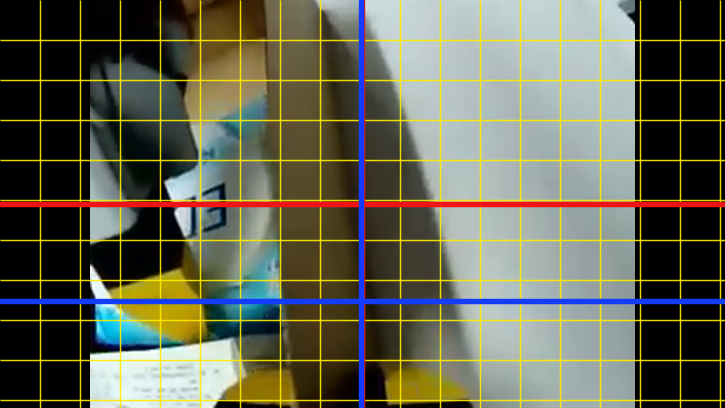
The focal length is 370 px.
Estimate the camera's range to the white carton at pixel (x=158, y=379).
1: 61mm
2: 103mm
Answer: 2: 103mm
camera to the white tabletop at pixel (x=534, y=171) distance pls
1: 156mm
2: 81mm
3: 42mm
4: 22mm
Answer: 1: 156mm
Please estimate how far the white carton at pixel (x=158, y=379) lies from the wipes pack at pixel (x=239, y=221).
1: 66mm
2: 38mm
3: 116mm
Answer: 1: 66mm
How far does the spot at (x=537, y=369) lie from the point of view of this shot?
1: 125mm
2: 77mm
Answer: 1: 125mm
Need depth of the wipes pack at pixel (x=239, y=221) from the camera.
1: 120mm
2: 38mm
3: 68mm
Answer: 1: 120mm
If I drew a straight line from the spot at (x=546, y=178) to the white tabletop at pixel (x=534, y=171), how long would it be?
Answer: 7mm
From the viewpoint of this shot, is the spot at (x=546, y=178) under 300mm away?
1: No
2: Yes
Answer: 2: Yes
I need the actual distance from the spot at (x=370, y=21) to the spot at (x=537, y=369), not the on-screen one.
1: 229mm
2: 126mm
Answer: 1: 229mm
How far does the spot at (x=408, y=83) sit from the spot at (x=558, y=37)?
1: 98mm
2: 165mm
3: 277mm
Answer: 1: 98mm
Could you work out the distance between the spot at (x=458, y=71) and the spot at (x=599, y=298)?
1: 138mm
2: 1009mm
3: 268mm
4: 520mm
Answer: 1: 138mm
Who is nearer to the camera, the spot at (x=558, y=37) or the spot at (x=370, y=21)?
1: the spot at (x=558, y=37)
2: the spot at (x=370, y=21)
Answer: 1: the spot at (x=558, y=37)
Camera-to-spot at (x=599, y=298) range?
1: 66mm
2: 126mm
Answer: 2: 126mm
